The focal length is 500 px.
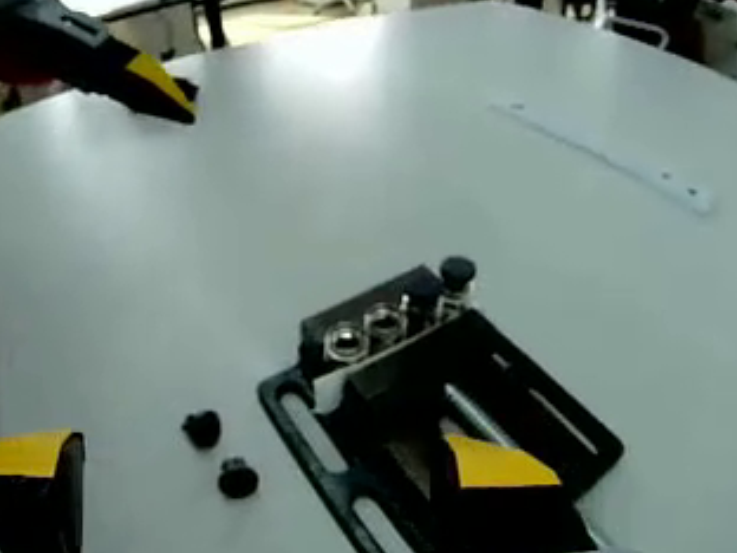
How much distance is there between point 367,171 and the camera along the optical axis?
1.479ft

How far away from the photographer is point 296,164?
459 mm

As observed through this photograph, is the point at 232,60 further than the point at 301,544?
Yes

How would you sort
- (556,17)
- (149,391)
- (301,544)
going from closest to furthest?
1. (301,544)
2. (149,391)
3. (556,17)

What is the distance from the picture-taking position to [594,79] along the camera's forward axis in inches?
26.67

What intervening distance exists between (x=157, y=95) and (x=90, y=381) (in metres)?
0.171

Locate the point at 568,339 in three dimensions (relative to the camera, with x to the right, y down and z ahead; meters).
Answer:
(0.128, 0.042, 0.302)

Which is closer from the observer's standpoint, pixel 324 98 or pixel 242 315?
pixel 242 315

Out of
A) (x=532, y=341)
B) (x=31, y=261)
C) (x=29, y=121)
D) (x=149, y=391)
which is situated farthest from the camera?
(x=29, y=121)

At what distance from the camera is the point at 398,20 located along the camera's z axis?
0.911 metres

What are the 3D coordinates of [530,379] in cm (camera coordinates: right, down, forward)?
(9.3, 5.9, 27.2)

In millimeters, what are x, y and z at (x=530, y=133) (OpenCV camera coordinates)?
(185, -149, 523)

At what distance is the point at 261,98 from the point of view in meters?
0.583

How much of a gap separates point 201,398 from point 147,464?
49 millimetres

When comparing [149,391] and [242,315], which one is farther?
[242,315]

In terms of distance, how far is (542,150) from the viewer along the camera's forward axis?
1.613 feet

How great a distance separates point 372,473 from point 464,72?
598 millimetres

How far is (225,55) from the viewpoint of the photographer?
73.5 cm

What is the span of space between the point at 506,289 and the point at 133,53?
0.909 feet

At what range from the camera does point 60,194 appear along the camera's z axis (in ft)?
1.351

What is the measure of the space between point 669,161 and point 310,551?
0.520 metres

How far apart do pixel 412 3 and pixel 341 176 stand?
12.874 ft

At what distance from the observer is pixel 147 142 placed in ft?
1.614
